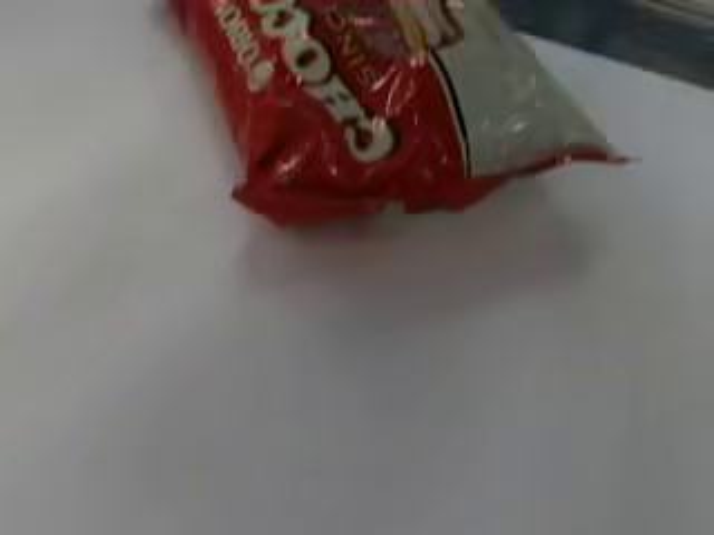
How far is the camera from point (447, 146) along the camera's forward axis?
0.273 m

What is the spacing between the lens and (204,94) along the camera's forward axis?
13.59 inches

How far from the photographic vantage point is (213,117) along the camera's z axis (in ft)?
1.107

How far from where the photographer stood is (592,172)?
0.349 m

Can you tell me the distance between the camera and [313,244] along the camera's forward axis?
0.993 feet

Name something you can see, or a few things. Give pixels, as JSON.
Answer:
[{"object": "red snack bag", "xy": [369, 101]}]

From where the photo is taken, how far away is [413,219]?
317mm

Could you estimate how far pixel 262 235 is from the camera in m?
0.302
